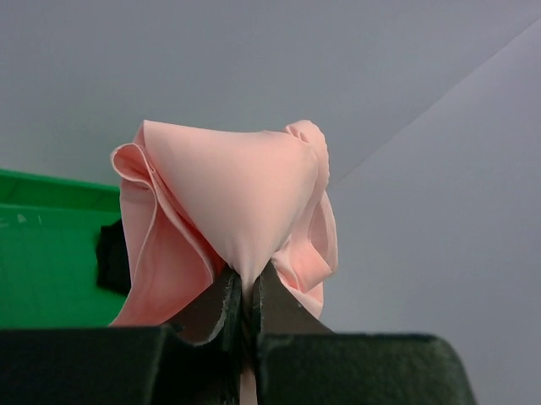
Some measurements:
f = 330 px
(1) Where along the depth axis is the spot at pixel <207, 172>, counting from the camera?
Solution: Around 12.0 centimetres
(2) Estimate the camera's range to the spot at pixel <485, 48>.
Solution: Around 74.3 centimetres
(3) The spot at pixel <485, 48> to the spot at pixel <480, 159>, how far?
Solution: Around 25.6 centimetres
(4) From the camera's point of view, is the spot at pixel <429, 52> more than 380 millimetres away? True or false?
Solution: True
